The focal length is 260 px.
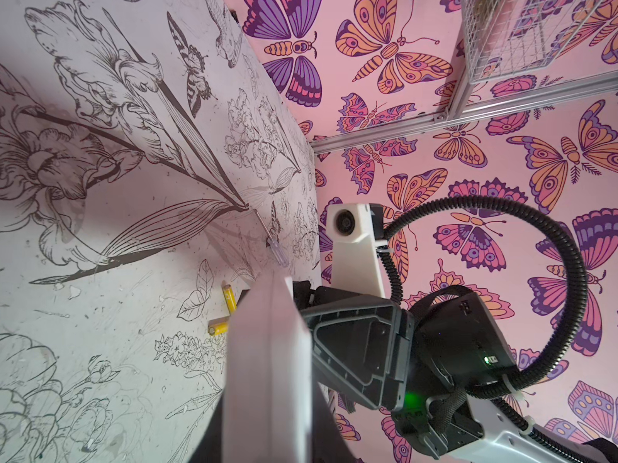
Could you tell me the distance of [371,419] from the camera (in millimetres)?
785

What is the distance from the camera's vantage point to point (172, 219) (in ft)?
0.759

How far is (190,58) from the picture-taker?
0.912 feet

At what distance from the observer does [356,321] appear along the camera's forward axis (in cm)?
18.0

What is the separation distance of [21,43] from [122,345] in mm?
190

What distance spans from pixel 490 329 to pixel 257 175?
13.44 inches

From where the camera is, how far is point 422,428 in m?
0.259

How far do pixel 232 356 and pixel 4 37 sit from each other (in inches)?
8.16

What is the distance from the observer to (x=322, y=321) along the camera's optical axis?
0.156 metres

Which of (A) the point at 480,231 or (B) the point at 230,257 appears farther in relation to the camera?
(A) the point at 480,231

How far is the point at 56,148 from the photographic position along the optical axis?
0.141 m

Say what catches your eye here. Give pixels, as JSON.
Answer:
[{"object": "clear-handled screwdriver", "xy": [277, 253]}]

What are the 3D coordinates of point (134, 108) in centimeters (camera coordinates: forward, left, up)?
(19.9, 14.7, 9.8)

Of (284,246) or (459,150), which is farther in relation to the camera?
(459,150)

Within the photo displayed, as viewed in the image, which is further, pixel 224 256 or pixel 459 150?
pixel 459 150

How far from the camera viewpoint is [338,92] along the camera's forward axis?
0.666 metres

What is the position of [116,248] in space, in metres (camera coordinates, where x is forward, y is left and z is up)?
(0.175, 0.143, -0.012)

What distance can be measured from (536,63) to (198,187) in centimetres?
80.6
